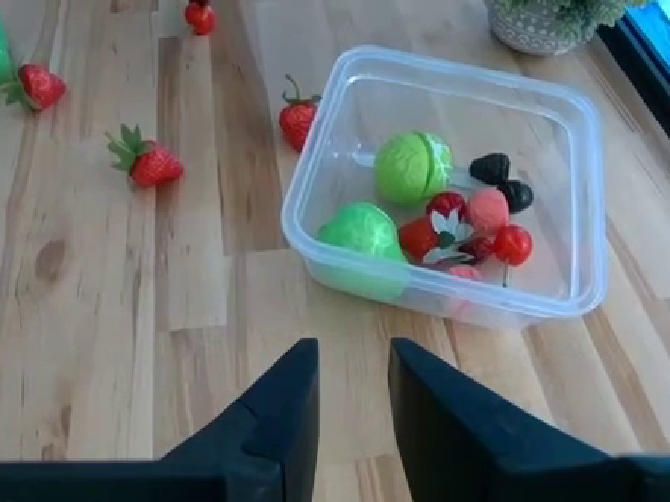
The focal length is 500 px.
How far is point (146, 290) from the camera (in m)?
0.298
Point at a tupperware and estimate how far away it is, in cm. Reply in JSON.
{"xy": [397, 91], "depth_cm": 35.4}
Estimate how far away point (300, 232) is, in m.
0.258
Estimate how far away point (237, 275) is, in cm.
30.7
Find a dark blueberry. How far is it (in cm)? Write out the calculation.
Position in the image: (488, 167)
Opposite edges: (469, 169), (508, 169)
Size in pixels = 508 - 469 = 39 px
Actual size ≈ 2.6 cm
Depth = focal length * actual size / size in pixels = 500 * 2.6 / 39 = 33.3 cm
